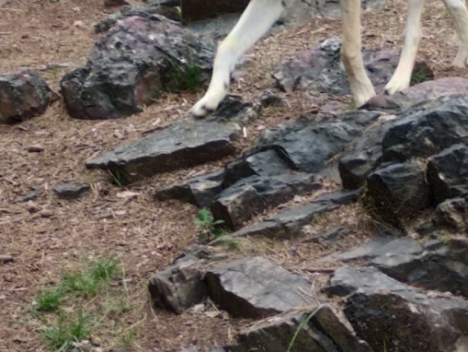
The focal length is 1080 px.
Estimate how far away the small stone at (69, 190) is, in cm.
606.2
